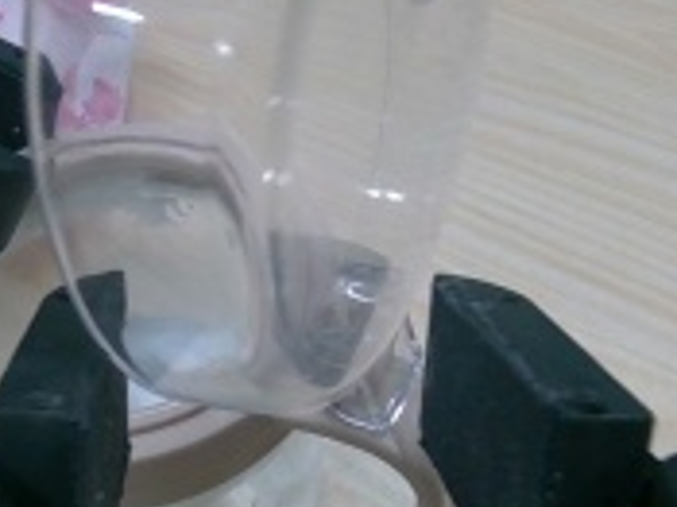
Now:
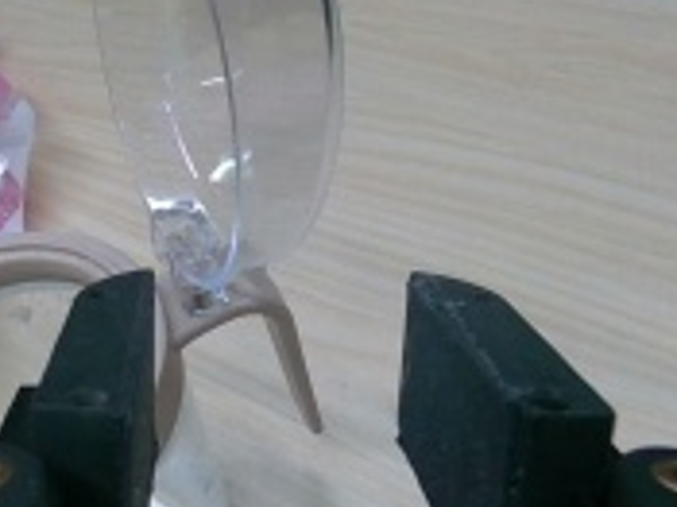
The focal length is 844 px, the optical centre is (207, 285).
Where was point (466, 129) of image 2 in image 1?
[613, 111]
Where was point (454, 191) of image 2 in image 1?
[601, 175]
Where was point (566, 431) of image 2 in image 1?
on the gripper
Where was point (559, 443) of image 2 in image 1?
on the gripper
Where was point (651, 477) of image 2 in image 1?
on the gripper
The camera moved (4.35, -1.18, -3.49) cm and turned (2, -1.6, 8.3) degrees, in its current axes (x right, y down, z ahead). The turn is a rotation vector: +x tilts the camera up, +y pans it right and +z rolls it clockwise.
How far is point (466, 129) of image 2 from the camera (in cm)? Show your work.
Match in image 1: (613, 111)
Lens distortion: small
Without the rotation = (613, 111) rotated by (-2, 1.6, -8.3) degrees = (611, 81)
Parallax in x = 611 - 466 = 145 px
Pixels from centre = 611 - 207 = 404 px
Depth = (focal length * move right - pixels from centre * move ahead) / parallax = (844 * 4.35 - 404 * (-3.49)) / 145 = (3671.4 - (-1409.96)) / 145 = 5081.36 / 145 = 35.0 cm
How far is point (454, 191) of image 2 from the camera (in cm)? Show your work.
Match in image 1: (601, 175)
Lens distortion: small
Without the rotation = (601, 175) rotated by (-2, 1.6, -8.3) degrees = (610, 146)
Parallax in x = 610 - 454 = 156 px
Pixels from centre = 610 - 207 = 403 px
Depth = (focal length * move right - pixels from centre * move ahead) / parallax = (844 * 4.35 - 403 * (-3.49)) / 156 = (3671.4 - (-1406.47)) / 156 = 5077.87 / 156 = 32.6 cm
